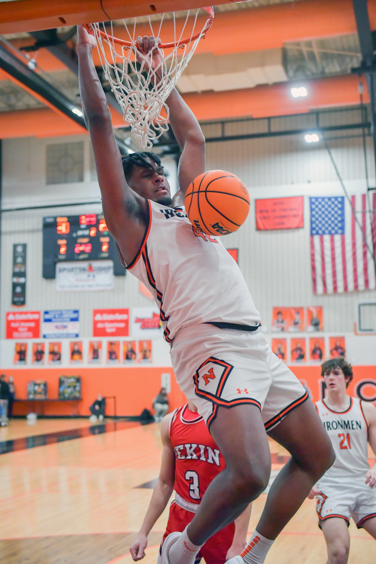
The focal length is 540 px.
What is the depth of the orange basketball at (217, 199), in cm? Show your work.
Opposite edges: (217, 170), (217, 235)
Physical size ≈ 28.4 cm
Apparent size = 235 − 170 = 65 px
Distance = focal length × physical size / apparent size = 540 × 28.4 / 65 = 235.9 cm
